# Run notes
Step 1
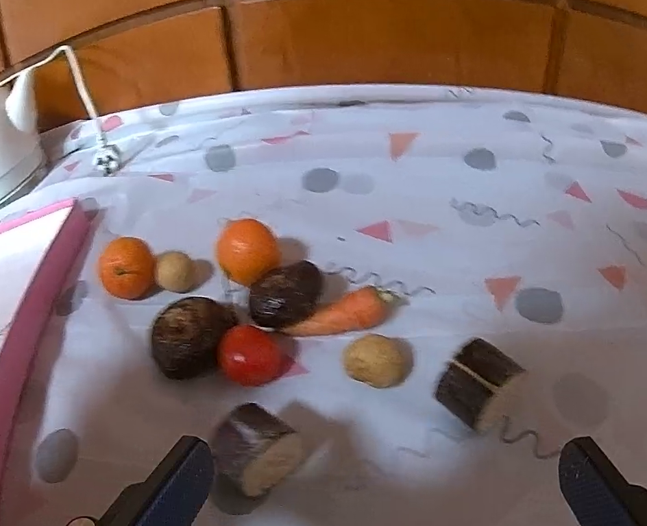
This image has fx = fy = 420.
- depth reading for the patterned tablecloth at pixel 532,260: 256 millimetres
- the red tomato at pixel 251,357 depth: 193 millimetres
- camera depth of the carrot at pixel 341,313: 218 millimetres
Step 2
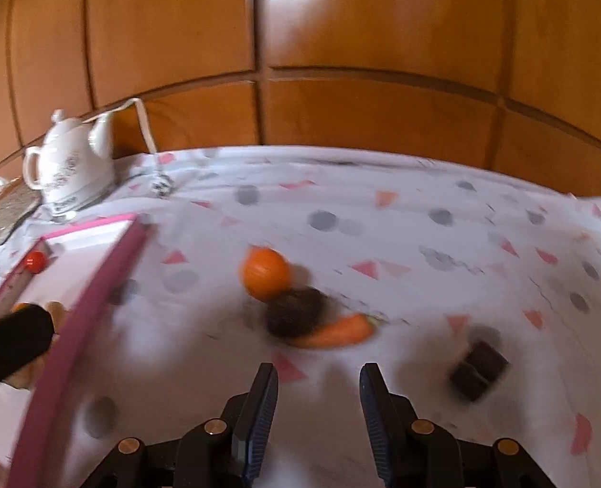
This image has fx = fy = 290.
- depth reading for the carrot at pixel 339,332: 185 millimetres
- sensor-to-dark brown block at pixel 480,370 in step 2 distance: 135 millimetres
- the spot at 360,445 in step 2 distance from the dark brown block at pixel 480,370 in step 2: 82 millimetres
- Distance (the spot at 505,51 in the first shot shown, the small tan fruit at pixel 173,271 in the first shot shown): 435 millimetres
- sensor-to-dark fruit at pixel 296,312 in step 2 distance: 185 millimetres
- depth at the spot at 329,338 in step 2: 185 millimetres
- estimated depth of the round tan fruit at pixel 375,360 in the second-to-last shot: 185 millimetres
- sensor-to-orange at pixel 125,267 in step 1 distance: 242 millimetres
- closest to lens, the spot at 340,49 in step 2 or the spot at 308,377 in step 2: the spot at 308,377 in step 2
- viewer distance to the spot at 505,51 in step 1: 427 millimetres
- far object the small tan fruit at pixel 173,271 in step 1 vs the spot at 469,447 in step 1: the small tan fruit at pixel 173,271 in step 1
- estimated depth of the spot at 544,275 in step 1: 244 millimetres
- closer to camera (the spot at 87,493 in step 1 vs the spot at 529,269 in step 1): the spot at 87,493 in step 1
